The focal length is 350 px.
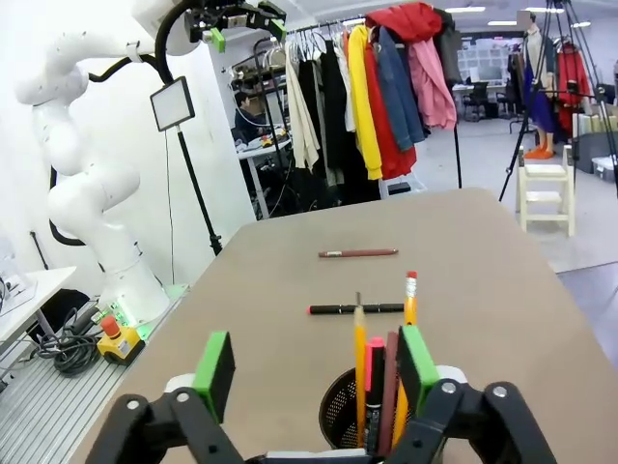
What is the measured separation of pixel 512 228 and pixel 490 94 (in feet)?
18.281

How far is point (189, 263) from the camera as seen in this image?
180.6 centimetres

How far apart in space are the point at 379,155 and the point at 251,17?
1241 mm

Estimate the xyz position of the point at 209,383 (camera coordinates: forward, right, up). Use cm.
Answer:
(11.9, -3.7, -5.2)

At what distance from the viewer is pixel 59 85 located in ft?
2.099

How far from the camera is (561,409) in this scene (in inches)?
9.13

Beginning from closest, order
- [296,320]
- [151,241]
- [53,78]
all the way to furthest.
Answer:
[296,320] → [53,78] → [151,241]

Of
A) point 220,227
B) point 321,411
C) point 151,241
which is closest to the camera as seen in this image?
point 321,411

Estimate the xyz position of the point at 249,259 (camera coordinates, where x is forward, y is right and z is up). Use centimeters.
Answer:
(68.4, -11.8, -3.6)

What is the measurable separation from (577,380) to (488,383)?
0.097m

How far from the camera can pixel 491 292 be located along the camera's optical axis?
41.4 cm

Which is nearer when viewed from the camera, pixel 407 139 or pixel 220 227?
pixel 407 139

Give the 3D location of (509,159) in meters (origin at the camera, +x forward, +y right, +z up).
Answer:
(3.423, 2.248, 0.913)

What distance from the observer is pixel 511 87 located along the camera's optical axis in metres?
4.472

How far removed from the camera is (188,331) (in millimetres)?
503

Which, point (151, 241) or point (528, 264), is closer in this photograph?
point (528, 264)

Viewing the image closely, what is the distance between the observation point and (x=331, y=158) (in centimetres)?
175.8

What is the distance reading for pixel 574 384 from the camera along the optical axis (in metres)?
0.248

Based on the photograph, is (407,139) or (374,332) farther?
(407,139)

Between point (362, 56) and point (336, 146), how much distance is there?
0.479 meters

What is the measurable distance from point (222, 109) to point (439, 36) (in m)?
1.272

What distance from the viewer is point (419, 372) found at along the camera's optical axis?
4.62 inches

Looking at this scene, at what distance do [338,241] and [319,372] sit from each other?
33.2 cm
